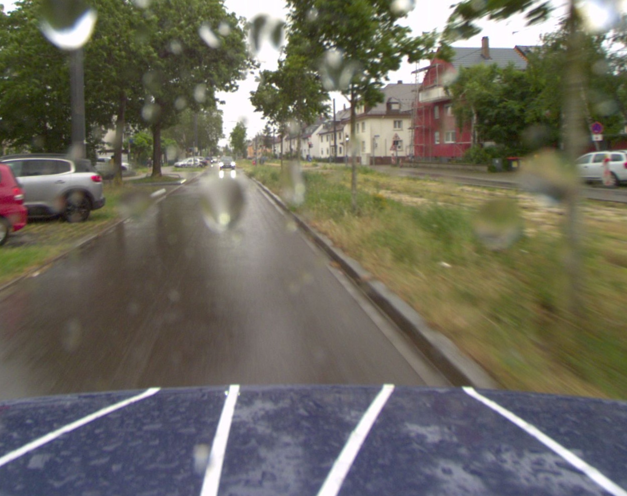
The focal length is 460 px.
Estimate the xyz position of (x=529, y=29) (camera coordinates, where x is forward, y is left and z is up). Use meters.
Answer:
(3.50, -1.60, 1.65)

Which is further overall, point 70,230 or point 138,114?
point 138,114

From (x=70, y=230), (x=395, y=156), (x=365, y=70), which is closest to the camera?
(x=365, y=70)

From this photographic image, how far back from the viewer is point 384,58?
28.3ft

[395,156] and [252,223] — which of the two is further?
[395,156]

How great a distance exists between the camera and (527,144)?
37470 millimetres

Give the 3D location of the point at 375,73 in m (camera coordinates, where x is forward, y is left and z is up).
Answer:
(8.60, -1.15, 3.32)

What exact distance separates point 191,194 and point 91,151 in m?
14.2

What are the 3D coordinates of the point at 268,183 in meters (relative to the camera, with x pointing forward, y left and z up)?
(21.42, 2.23, 3.02)

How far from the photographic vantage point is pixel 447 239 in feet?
27.5

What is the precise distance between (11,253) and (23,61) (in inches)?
395

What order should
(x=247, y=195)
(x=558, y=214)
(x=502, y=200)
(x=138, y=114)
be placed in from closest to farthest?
(x=558, y=214) < (x=502, y=200) < (x=247, y=195) < (x=138, y=114)

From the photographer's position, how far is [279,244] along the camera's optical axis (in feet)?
28.0

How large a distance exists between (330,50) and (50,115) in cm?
1921

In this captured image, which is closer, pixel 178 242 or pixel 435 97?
pixel 178 242

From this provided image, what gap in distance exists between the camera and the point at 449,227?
346 inches

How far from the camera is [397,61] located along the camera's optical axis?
8.64 metres

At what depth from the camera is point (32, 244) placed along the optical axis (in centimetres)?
828

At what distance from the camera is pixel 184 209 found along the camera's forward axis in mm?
14205

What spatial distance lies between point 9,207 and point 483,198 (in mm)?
15046

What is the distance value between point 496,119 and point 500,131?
1.36m

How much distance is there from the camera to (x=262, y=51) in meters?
27.6

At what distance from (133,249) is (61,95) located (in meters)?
15.9
